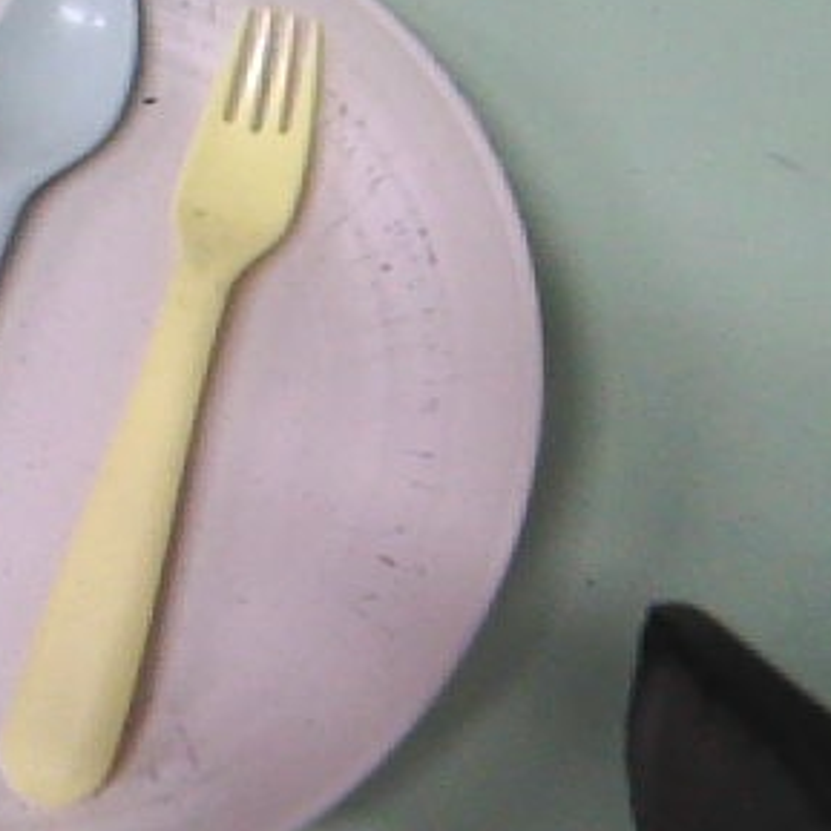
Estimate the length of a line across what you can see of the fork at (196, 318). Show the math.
Actual size ≈ 15.9 cm
Edges: (37, 800), (295, 19)
Apparent size = √((295 - 37)² + (800 - 19)²) = 823 px
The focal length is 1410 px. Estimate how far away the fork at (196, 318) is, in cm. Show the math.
Distance = focal length · actual size / apparent size = 1410 · 15.9 / 823 = 27.2 cm
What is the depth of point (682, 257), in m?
0.294
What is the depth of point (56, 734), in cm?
25.8
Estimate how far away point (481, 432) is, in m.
0.264
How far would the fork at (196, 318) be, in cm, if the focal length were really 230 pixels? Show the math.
Distance = focal length · actual size / apparent size = 230 · 15.9 / 823 = 4.4 cm
